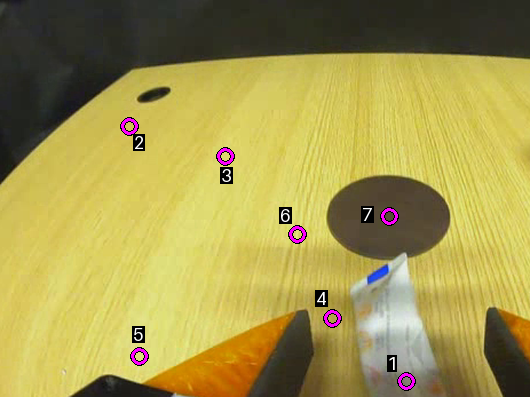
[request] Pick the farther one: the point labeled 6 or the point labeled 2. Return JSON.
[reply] {"value": "point labeled 2"}
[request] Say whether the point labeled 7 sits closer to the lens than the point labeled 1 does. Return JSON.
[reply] {"value": false}
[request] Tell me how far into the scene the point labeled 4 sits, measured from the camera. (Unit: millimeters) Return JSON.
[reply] {"value_mm": 198}
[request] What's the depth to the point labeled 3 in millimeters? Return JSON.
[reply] {"value_mm": 353}
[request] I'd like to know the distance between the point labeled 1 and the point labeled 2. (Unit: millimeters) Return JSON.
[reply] {"value_mm": 432}
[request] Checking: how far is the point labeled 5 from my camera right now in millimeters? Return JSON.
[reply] {"value_mm": 201}
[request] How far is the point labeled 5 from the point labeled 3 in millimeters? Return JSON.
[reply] {"value_mm": 221}
